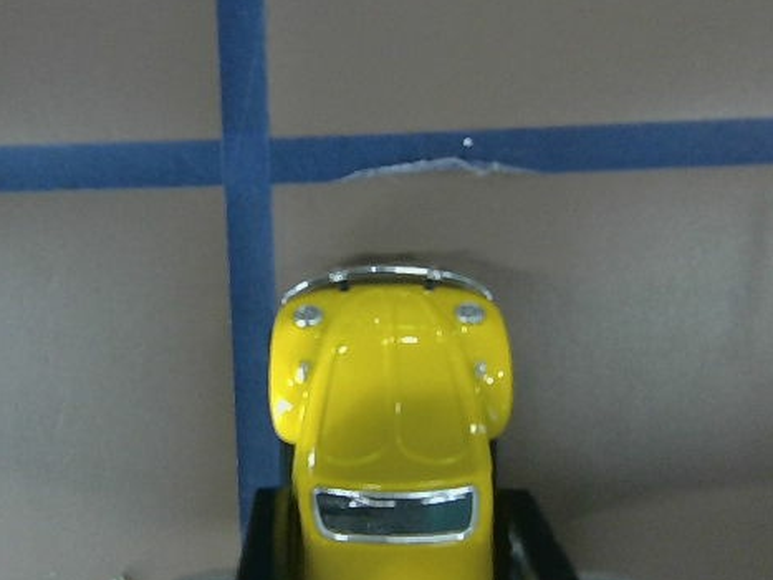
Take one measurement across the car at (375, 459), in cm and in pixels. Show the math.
Physical size ≈ 3.6 cm
Edge pixels: (292, 459), (492, 459)
Apparent size = 492 − 292 = 200 px
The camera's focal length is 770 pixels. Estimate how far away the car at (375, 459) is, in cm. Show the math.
Depth = focal length × physical size ÷ apparent size = 770 × 3.6 ÷ 200 = 13.9 cm
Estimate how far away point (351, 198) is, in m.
0.17
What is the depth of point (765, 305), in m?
0.17
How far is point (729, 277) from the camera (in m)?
0.17
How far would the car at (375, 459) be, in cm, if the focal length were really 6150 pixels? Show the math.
Depth = focal length × physical size ÷ apparent size = 6150 × 3.6 ÷ 200 = 110.7 cm
